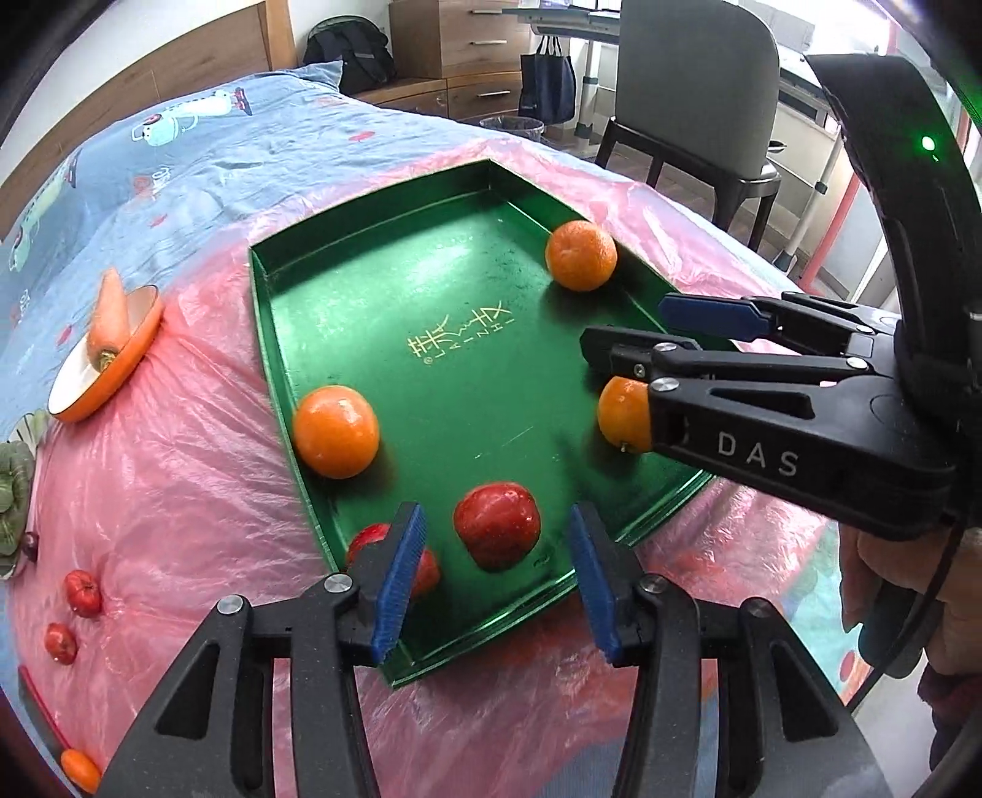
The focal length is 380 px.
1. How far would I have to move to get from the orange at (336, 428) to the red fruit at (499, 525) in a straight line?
~8 cm.
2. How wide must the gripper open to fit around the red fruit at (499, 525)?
~3 cm.
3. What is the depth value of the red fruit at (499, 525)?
~13 cm.
